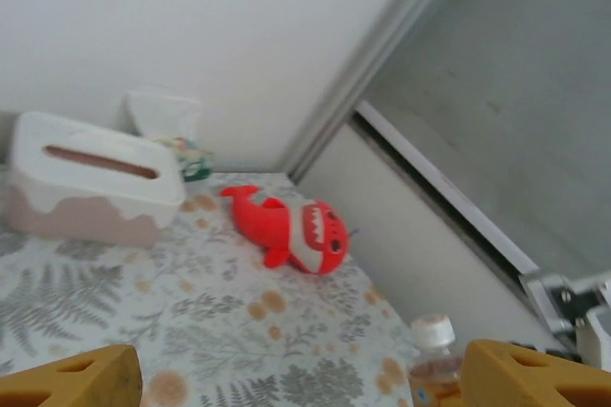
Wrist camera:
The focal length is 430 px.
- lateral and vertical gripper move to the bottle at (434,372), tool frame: 10 centimeters to the right, 17 centimeters down
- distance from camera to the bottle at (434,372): 31 centimeters
